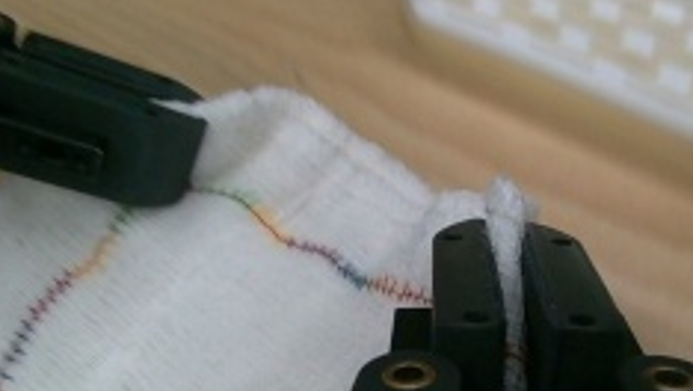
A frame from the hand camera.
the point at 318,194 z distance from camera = 15.9 cm
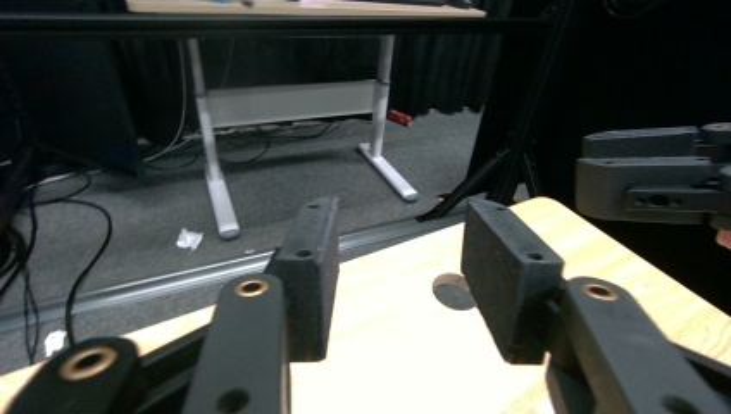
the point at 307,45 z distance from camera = 174.7 cm
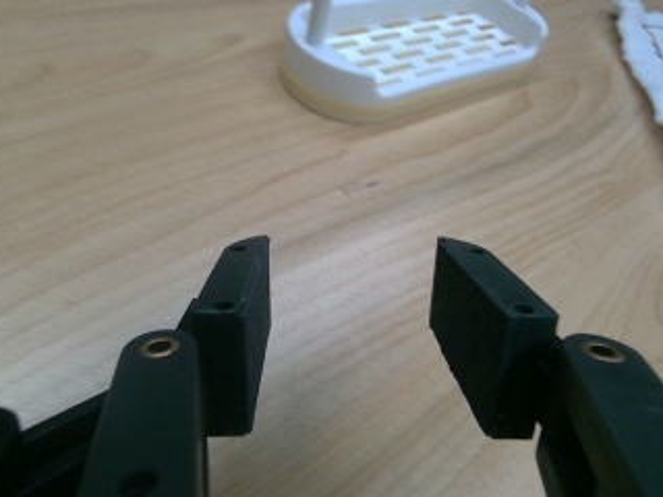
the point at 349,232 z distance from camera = 16.8 cm
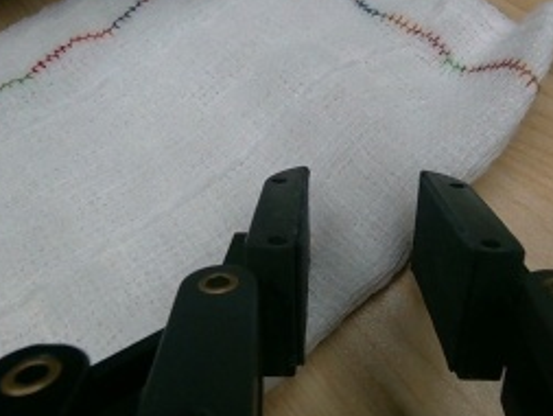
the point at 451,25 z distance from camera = 14.0 cm
